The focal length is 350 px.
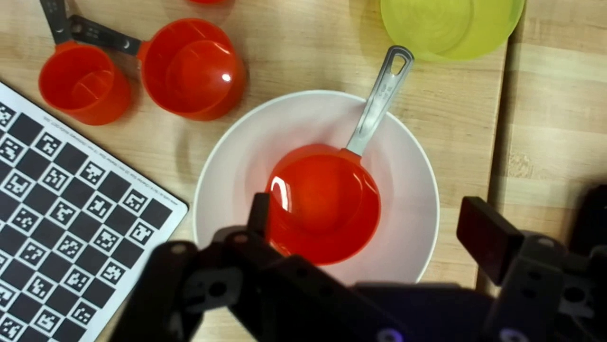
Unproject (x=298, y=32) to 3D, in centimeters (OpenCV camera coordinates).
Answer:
(-0.5, -12.3, 30.9)

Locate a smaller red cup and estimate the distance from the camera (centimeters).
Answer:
[85, 85], 28.5 centimeters

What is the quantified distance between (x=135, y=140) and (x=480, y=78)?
0.322 meters

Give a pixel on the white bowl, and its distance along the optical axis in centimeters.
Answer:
[410, 190], 26.9 centimeters

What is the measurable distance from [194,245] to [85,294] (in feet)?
0.826

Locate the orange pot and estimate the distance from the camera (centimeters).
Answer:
(327,204), 29.2 centimeters

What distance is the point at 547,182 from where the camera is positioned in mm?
352

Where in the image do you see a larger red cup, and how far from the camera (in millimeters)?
(192, 71), 296 millimeters

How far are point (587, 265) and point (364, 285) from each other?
74 mm

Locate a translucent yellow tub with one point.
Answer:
(446,23)

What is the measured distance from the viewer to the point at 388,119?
0.250 metres

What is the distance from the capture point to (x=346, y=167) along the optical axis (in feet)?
0.927

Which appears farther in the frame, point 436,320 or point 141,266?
point 141,266

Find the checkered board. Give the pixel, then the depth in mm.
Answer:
(71, 237), 291 mm

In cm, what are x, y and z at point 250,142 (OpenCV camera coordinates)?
(-4.1, -2.1, 25.8)

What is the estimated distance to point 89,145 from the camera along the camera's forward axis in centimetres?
28.7

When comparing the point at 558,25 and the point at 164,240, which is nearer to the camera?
the point at 164,240

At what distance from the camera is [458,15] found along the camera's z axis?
1.080 feet

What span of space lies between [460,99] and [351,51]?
116 mm

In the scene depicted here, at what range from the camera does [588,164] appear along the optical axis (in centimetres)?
35.7

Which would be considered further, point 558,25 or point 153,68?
point 558,25

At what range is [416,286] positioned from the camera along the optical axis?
97 millimetres

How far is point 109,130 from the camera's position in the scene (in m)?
0.293
